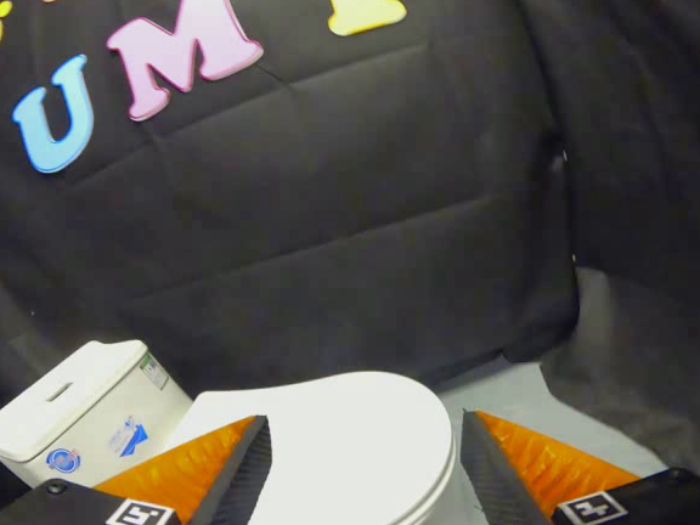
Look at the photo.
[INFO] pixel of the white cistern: (84, 410)
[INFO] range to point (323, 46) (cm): 73.4
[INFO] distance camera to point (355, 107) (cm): 78.6
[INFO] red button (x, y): Not in view
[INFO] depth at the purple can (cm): Not in frame
